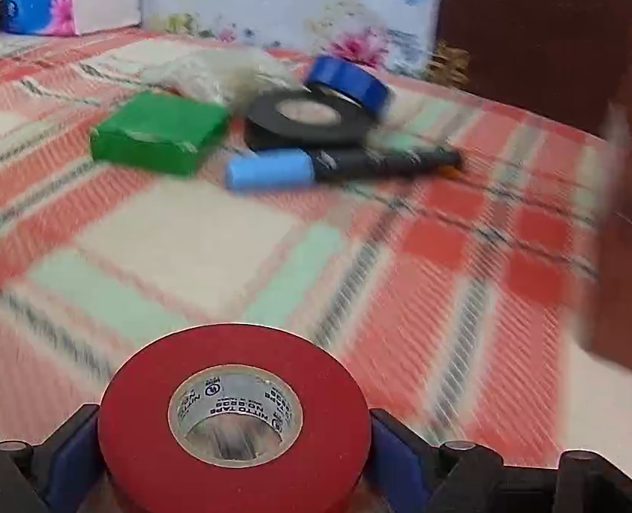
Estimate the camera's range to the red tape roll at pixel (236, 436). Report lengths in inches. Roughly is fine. 5
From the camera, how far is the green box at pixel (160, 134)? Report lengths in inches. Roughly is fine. 10
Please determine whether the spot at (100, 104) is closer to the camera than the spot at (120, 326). No
